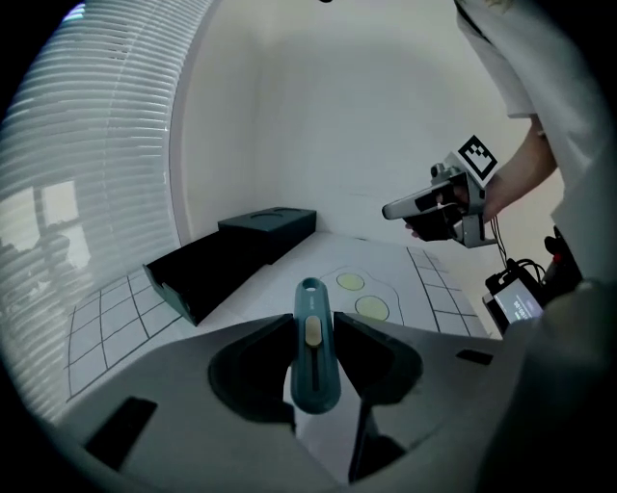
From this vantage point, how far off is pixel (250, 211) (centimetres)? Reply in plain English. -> 49.7 cm or so.
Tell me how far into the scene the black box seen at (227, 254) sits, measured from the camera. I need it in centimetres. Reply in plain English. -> I'd estimate 30.0 cm.
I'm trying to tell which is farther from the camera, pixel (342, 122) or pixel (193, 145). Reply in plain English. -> Probably pixel (342, 122).
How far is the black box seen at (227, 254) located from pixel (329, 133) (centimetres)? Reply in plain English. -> Roughly 42.8 cm in a straight line.
